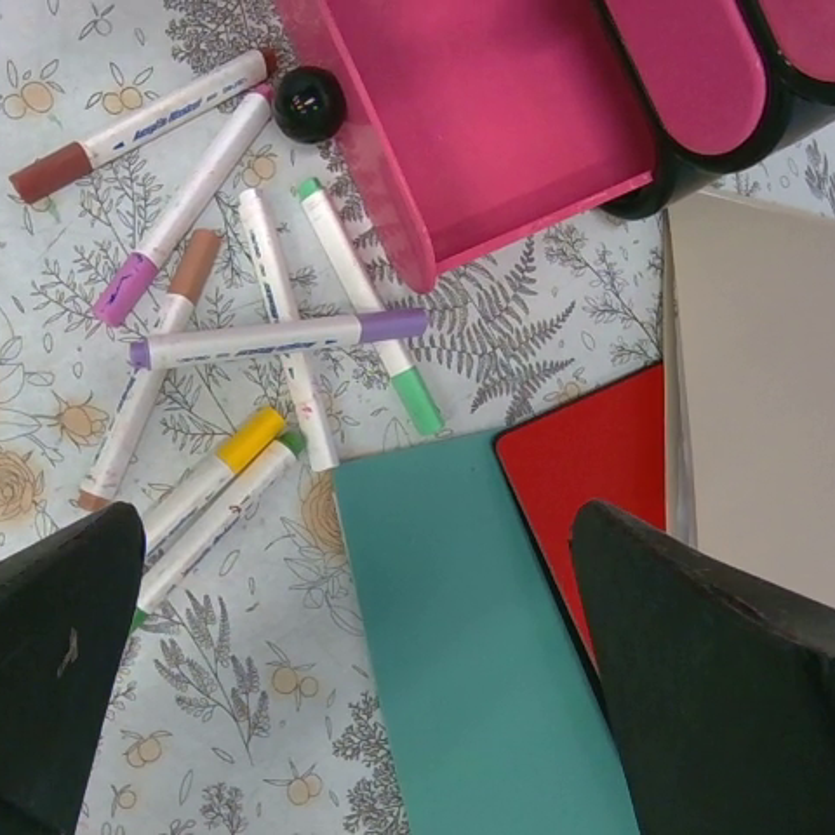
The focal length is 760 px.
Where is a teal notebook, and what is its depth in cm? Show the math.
Pixel: (498, 731)
Edges: (375, 677), (565, 628)
Size in pixels = sqrt((565 - 375)^2 + (677 - 628)^2) = 196 px
Actual size ≈ 9.2 cm
Depth = focal length * actual size / size in pixels = 760 * 9.2 / 196 = 35.7 cm
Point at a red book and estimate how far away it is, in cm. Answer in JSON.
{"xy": [581, 456], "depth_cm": 35.3}
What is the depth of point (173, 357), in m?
0.29
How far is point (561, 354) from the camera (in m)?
0.36
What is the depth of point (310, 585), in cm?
32.3
